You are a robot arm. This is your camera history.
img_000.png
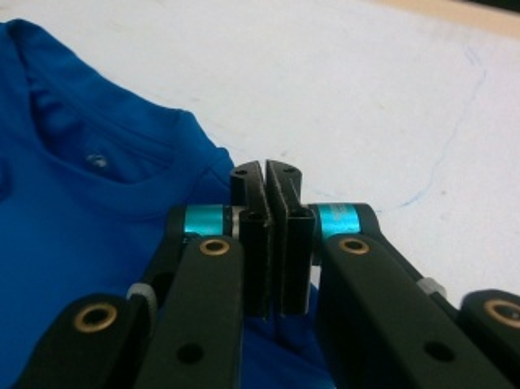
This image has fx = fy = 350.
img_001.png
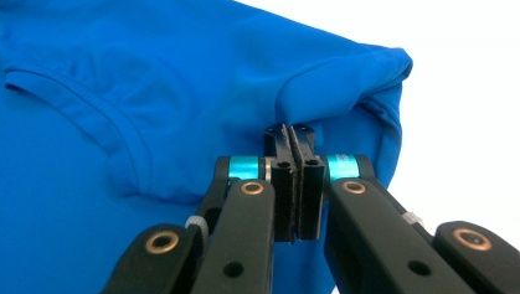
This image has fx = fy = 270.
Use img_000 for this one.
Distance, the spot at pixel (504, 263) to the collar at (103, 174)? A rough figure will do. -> 20 centimetres
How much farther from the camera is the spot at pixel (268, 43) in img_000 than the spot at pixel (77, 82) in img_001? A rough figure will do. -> 10 centimetres
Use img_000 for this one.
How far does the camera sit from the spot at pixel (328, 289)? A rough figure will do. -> 7 centimetres
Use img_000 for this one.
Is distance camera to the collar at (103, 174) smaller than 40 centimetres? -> Yes
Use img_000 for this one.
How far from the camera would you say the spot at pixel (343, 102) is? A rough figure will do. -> 24 centimetres
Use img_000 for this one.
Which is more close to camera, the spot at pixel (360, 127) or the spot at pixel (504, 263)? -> The spot at pixel (504, 263)
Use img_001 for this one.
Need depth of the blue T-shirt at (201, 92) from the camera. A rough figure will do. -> 17 centimetres
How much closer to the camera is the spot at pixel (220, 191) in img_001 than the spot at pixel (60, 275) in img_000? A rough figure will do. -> 8 centimetres
